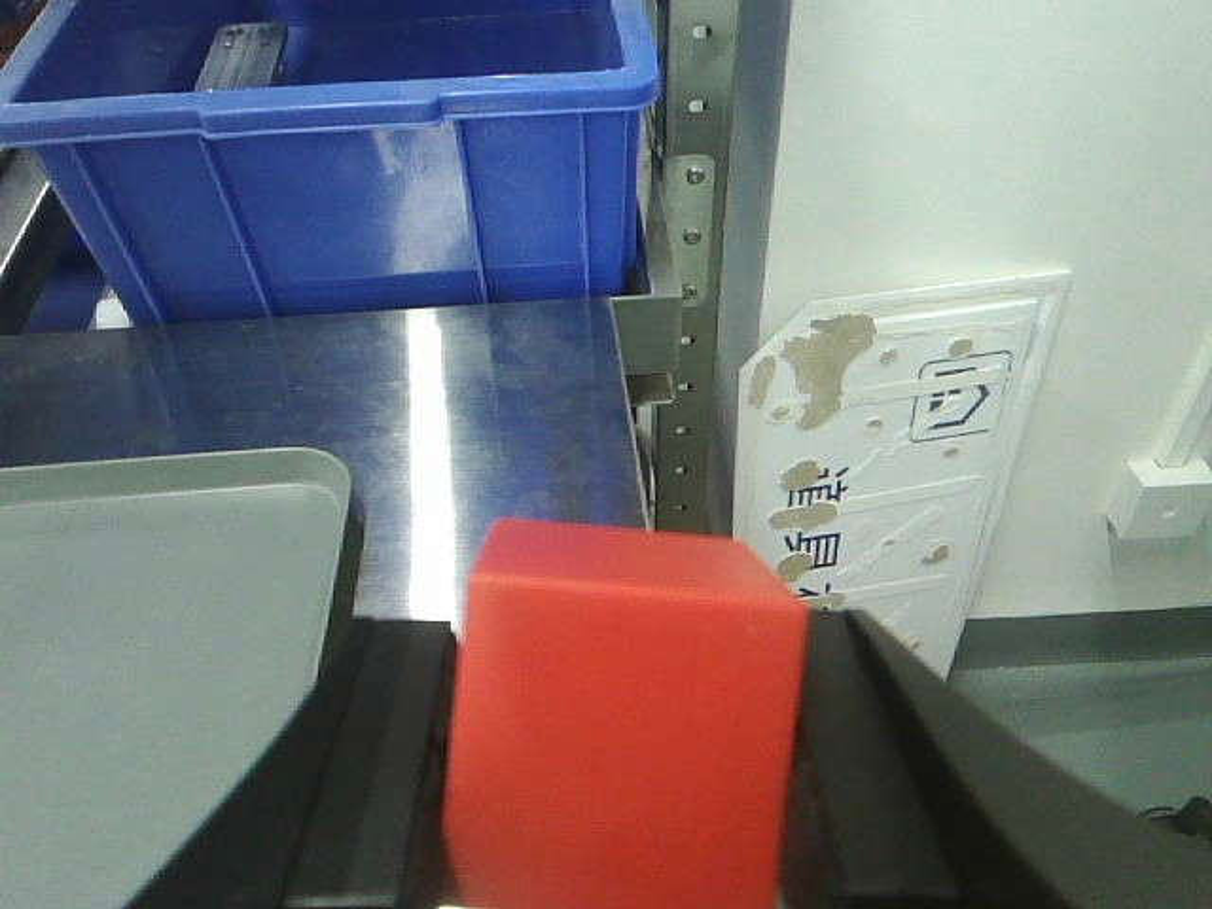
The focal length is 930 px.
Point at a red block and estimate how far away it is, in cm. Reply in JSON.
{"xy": [625, 739], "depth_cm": 8.8}
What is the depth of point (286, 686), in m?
0.37
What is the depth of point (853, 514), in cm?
102.6
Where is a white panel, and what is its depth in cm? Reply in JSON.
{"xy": [892, 455], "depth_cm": 98.3}
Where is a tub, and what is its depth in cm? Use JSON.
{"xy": [343, 173], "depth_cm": 51.4}
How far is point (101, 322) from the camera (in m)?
0.64
